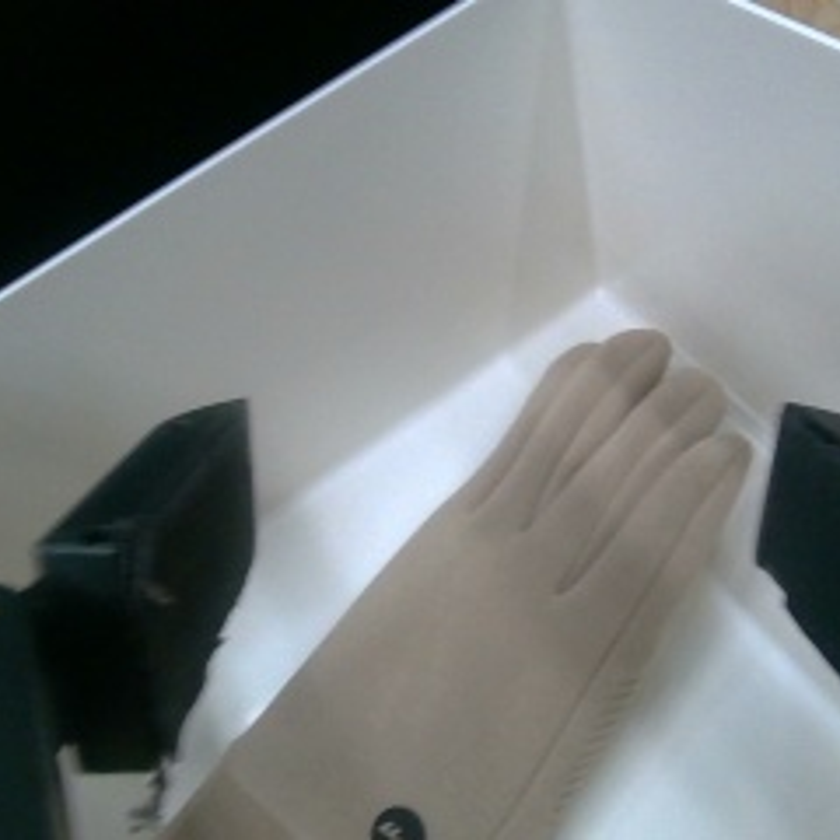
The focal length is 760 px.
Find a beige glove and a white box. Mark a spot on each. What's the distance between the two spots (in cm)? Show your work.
Beige glove: pixel (432, 733), depth ≈ 21.4 cm
White box: pixel (589, 166), depth ≈ 26.1 cm
Offset in the image plane ≈ 18.4 cm
Depth offset = 26.1 − 21.4 = 4.7 cm
Straight-line distance = √(offset in the image plane² + depth offset²) = √(18.4² + 4.7²) = 19.0 cm
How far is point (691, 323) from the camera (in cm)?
26.6
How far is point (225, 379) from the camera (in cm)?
24.2
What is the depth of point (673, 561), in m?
0.211
